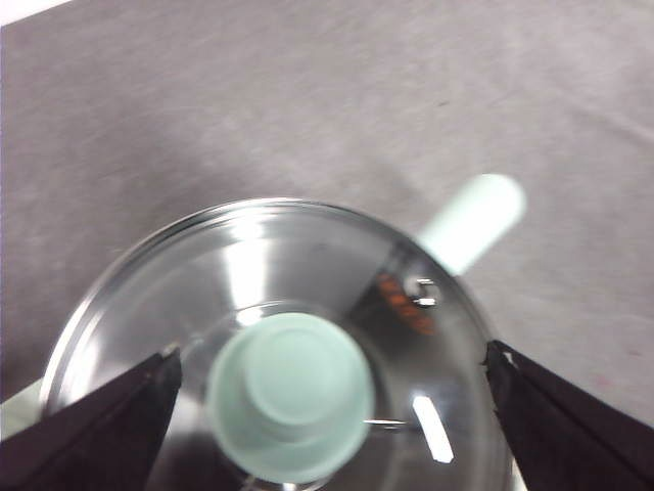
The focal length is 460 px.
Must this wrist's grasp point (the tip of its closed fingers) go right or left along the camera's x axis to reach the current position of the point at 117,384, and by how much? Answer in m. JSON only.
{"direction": "left", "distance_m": 0.047}

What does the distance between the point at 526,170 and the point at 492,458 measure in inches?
11.74

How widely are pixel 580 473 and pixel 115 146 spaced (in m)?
0.37

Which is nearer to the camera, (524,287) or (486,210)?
(486,210)

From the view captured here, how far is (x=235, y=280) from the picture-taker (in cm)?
21.2

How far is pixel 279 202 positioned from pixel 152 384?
0.10 m

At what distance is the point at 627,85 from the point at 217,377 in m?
0.50

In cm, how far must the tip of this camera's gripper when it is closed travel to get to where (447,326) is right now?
8.4

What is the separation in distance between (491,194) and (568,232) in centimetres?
18.2

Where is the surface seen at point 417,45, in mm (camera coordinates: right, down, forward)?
(80, -194, 452)

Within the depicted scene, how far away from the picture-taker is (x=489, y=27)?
0.48 metres

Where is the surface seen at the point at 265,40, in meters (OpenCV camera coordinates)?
(-0.064, -0.189, 0.429)

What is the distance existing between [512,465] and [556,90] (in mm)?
400

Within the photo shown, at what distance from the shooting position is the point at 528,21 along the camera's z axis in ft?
1.61

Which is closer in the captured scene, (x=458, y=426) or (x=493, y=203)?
(x=458, y=426)

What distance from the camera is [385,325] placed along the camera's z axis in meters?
0.21

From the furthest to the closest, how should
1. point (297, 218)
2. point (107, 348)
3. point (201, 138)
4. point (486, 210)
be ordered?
point (201, 138), point (486, 210), point (297, 218), point (107, 348)

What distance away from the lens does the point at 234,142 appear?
375mm

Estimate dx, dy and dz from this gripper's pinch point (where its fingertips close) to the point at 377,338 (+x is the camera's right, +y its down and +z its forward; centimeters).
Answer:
(1.9, 1.3, 9.1)

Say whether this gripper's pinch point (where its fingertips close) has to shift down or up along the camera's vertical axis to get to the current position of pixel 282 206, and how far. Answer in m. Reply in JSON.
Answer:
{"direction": "up", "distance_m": 0.046}

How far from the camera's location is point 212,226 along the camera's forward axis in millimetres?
186

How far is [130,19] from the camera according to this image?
1.378ft

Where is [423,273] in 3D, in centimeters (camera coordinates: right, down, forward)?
(3.8, 1.2, 20.0)

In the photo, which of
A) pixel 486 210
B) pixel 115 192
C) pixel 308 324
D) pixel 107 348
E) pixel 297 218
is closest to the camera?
pixel 308 324

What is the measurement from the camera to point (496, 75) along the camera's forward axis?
0.45 meters

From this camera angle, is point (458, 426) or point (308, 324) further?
point (458, 426)

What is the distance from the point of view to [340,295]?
0.720 feet
